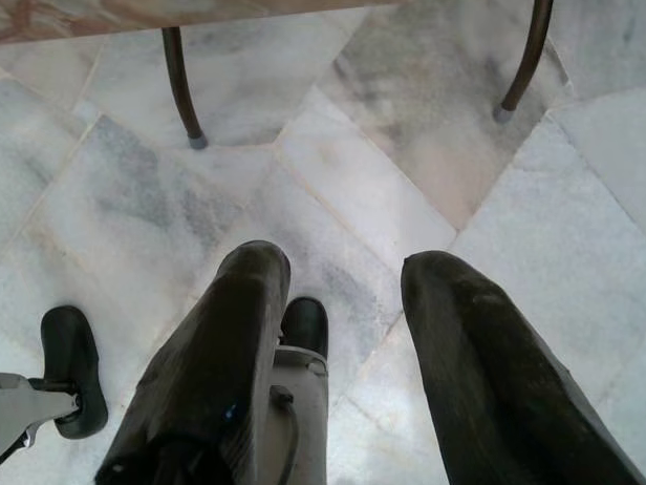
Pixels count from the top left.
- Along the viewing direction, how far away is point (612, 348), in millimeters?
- Looks like 646 mm.
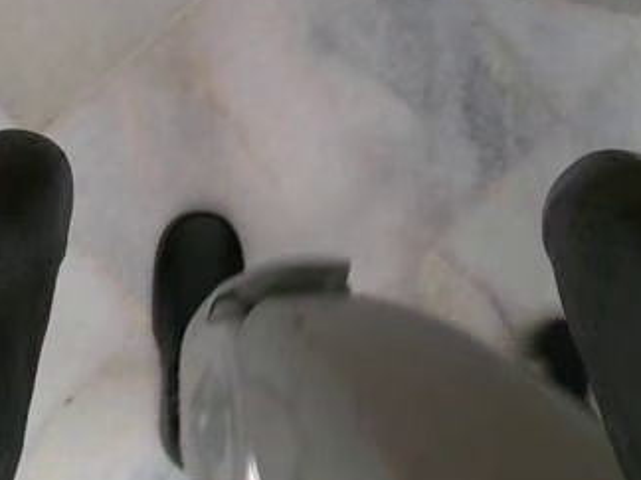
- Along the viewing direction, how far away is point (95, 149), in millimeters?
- Looks like 594 mm.
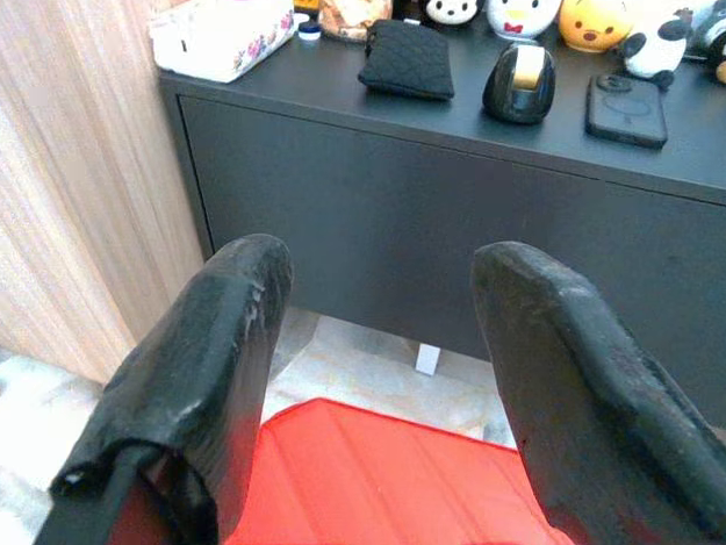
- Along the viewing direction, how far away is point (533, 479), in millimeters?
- Looks like 77 mm.
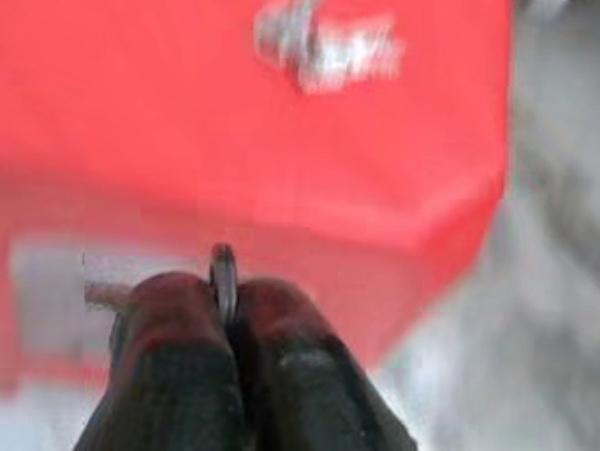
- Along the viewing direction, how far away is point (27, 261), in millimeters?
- Looks like 327 mm.
